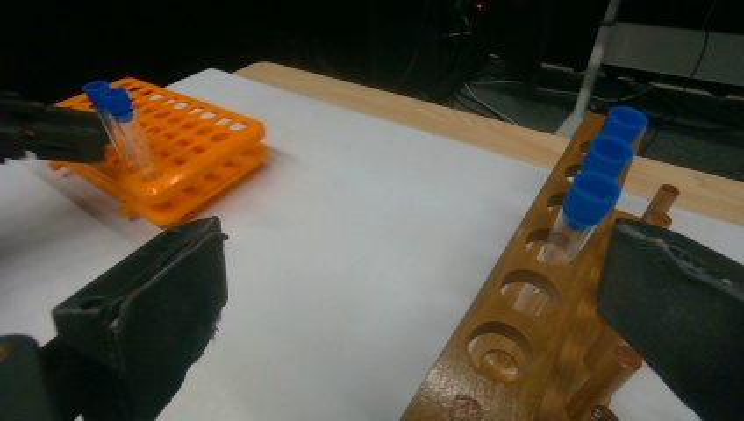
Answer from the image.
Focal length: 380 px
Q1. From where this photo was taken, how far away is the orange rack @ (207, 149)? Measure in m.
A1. It's about 0.324 metres away.

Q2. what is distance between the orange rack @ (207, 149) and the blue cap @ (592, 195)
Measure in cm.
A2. Approximately 29.1 centimetres.

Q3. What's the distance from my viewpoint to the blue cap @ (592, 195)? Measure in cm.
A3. The blue cap @ (592, 195) sits about 13.9 centimetres away.

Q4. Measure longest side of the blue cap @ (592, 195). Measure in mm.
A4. Estimated 22 millimetres.

